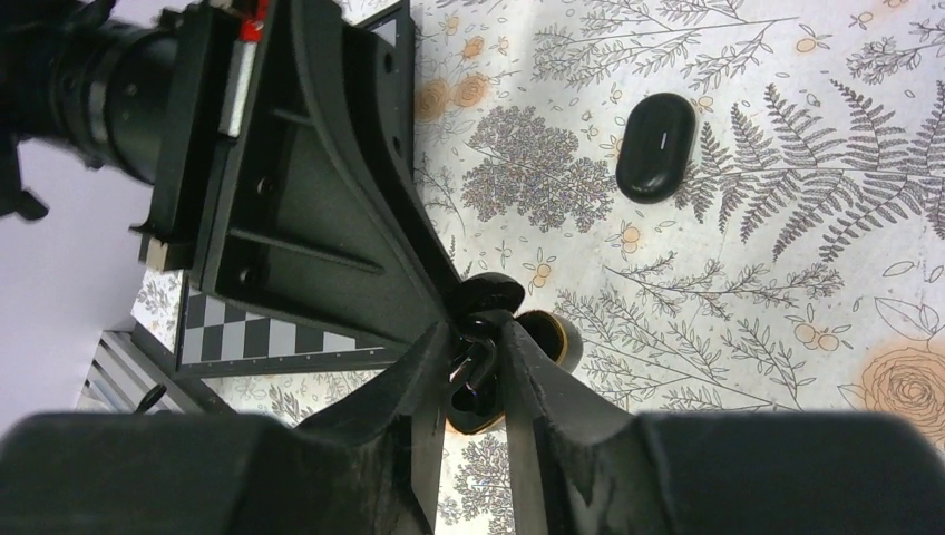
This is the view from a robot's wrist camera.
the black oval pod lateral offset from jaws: 4.2 inches right
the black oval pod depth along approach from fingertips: 6.4 inches
